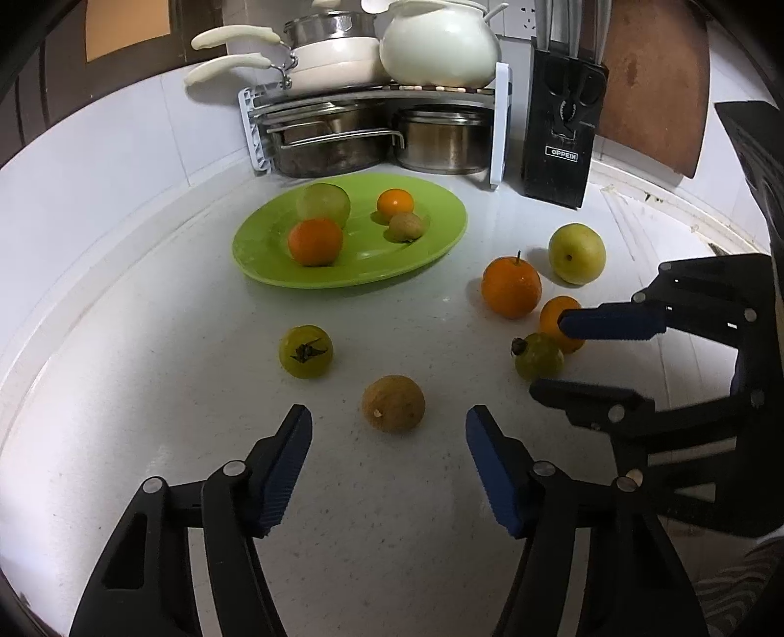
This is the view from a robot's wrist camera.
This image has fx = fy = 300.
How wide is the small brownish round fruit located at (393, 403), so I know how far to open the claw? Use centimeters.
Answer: around 2.9 centimeters
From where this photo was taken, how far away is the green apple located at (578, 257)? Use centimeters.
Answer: around 18.3 centimeters
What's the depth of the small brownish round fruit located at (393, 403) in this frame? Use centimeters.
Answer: around 13.0 centimeters
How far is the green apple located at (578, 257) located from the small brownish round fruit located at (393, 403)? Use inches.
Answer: around 6.7 inches
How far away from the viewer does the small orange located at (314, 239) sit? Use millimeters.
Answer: around 206 millimeters
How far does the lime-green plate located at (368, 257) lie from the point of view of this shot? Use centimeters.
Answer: around 23.4 centimeters
